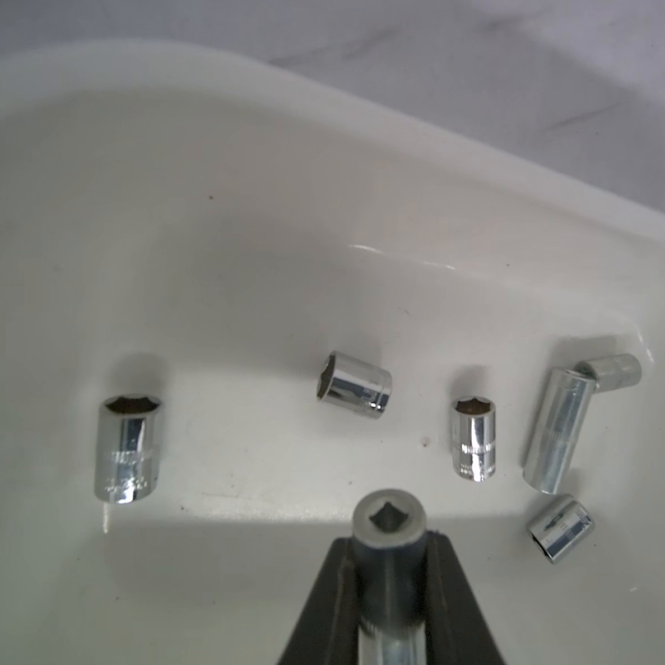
- If the short silver socket at <354, 384> were nudged slightly to the right from the camera's view, would the short silver socket at <354, 384> and the short shiny steel socket at <130, 414> end up further apart or closer together?
- Further apart.
- If you trim the photo inward from its left edge, which gets cut off first, the short shiny steel socket at <130, 414> or the short silver socket at <354, 384>?
- The short shiny steel socket.
